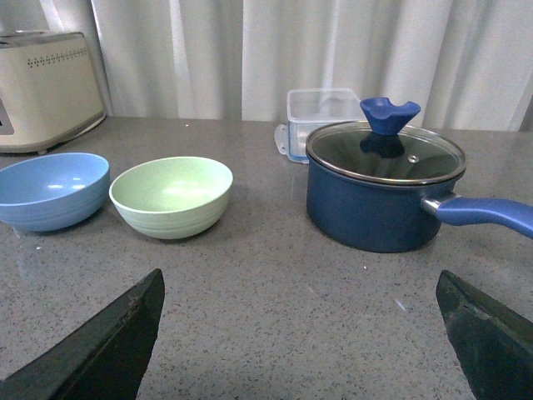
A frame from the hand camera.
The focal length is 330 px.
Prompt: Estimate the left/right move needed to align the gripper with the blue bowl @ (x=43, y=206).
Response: 23.7 cm to the left, approximately.

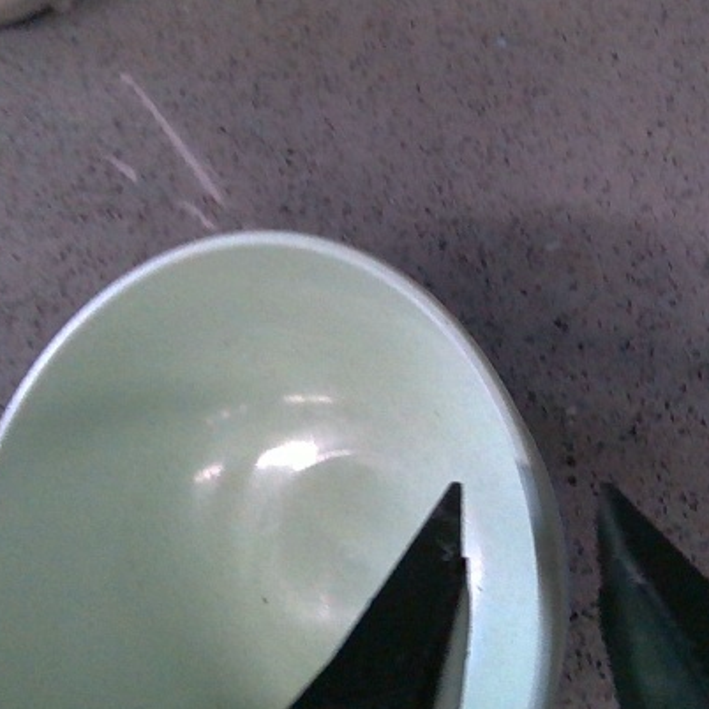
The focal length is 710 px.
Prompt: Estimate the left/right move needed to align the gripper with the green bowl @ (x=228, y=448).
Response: 7.2 cm to the left, approximately.

